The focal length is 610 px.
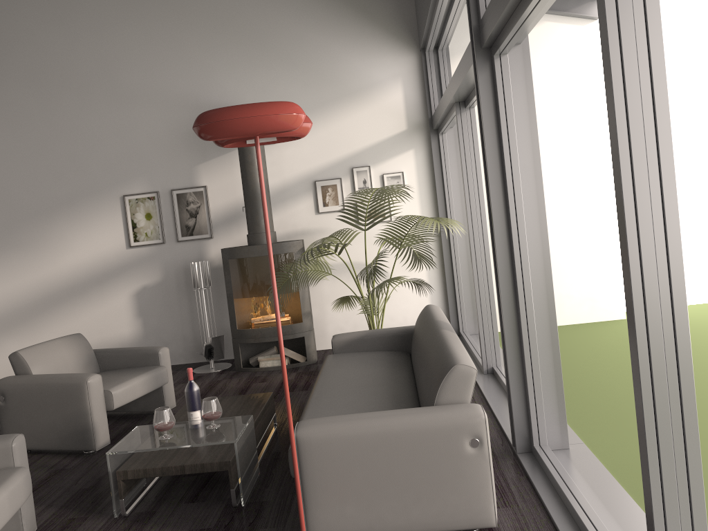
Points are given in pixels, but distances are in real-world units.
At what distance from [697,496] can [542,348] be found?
1.60 metres

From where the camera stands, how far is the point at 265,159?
20.0 feet

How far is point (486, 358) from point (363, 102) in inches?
121

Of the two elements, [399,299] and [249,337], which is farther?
[399,299]

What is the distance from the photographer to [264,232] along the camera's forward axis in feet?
19.8

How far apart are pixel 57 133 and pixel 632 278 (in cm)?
657

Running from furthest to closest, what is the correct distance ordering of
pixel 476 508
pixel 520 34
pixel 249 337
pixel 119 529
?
pixel 249 337, pixel 119 529, pixel 520 34, pixel 476 508

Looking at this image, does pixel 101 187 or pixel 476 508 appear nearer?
pixel 476 508

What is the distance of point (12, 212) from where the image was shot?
6.80 metres

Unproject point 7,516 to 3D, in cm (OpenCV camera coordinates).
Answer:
(-149, 118, 263)

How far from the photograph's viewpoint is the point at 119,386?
4325 mm

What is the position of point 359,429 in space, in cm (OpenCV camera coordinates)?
(2, 80, 260)

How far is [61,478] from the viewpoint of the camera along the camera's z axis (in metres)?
3.81

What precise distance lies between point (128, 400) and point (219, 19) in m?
4.17

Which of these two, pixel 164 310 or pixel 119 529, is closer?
pixel 119 529

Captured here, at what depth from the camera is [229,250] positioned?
6.03 metres

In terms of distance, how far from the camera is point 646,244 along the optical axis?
5.58 feet

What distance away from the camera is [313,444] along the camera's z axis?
2.61 m

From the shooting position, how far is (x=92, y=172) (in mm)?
6735

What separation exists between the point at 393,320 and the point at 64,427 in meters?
3.47

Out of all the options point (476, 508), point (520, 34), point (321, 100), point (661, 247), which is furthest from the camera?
point (321, 100)

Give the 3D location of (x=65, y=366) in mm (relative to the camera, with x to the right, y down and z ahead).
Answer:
(-2222, 962, 4716)

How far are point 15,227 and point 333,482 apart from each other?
18.7 ft
